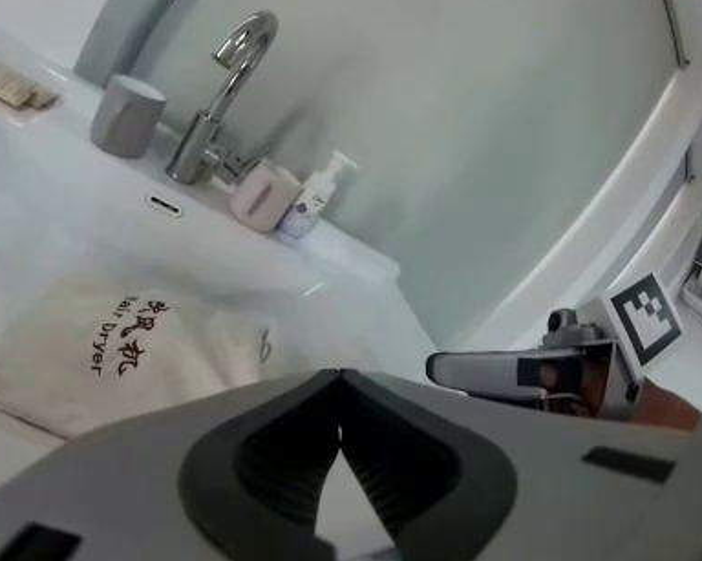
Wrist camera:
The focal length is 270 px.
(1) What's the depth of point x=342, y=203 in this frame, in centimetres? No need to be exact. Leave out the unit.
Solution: 67
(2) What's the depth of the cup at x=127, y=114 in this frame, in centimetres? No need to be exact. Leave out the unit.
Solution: 24
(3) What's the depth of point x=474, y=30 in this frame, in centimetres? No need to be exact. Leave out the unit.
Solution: 48
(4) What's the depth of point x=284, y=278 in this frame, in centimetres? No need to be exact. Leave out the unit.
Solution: 45
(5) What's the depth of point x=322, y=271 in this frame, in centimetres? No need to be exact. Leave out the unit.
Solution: 51
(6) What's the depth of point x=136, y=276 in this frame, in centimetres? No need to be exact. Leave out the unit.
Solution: 34
